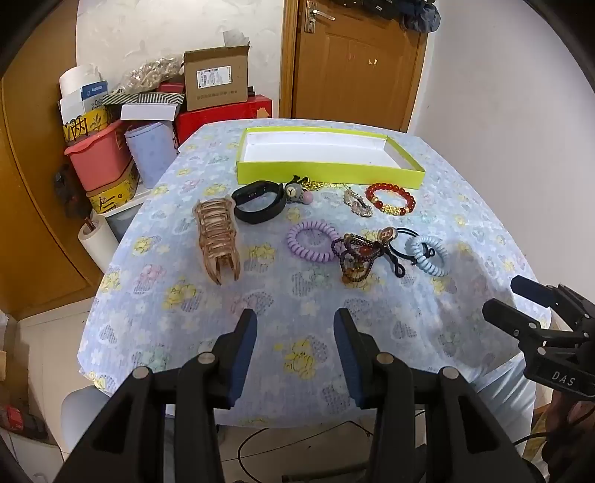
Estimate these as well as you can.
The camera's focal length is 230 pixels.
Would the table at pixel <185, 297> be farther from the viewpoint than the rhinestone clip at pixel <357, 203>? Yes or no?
no

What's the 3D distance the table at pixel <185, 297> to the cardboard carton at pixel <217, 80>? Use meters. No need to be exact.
distance from the table at pixel <185, 297> to the cardboard carton at pixel <217, 80> is roughly 0.85 metres

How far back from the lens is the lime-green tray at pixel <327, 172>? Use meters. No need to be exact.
The distance between the lens and the lime-green tray at pixel <327, 172> is 0.29 metres.

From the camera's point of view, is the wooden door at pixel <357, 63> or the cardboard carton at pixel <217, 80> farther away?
Between the cardboard carton at pixel <217, 80> and the wooden door at pixel <357, 63>, the greater distance from the camera belongs to the wooden door.

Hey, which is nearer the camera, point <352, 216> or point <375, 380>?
Between point <352, 216> and point <375, 380>, the lens is nearest to point <375, 380>.

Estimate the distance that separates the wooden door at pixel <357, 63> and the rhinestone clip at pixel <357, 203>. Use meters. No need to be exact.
The 3D distance between the wooden door at pixel <357, 63> and the rhinestone clip at pixel <357, 203> comes to 1.10 metres.

